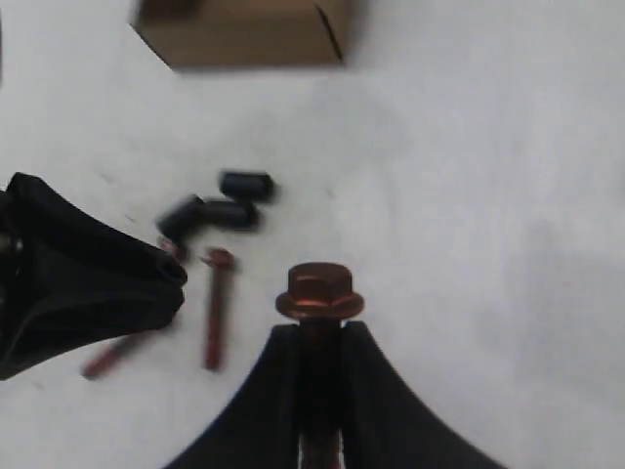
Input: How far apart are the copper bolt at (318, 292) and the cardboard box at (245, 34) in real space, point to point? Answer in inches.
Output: 10.8 inches
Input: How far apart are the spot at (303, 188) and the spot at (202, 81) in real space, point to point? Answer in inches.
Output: 5.1 inches
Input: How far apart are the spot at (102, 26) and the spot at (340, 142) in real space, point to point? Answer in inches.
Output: 10.1 inches
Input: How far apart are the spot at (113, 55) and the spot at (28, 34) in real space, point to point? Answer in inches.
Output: 4.3 inches
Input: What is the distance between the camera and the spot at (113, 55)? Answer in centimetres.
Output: 41.3 centimetres
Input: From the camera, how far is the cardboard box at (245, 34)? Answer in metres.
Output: 0.333 metres
